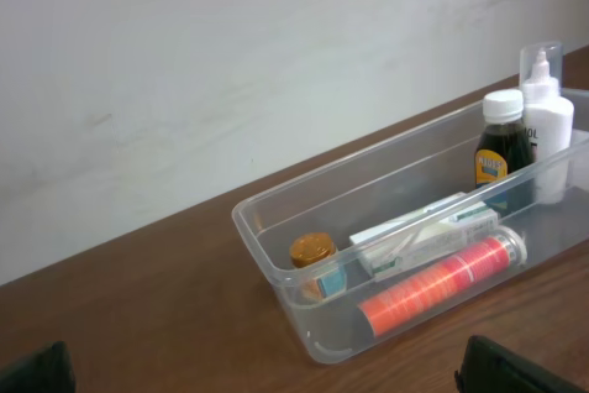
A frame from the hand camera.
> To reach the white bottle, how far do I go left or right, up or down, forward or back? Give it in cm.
24.0 right; 0.8 up; 27.8 forward
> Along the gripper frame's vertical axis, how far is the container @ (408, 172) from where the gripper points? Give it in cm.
6.0 down
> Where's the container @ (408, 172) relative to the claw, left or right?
right
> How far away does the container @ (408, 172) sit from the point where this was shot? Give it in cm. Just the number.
39.3
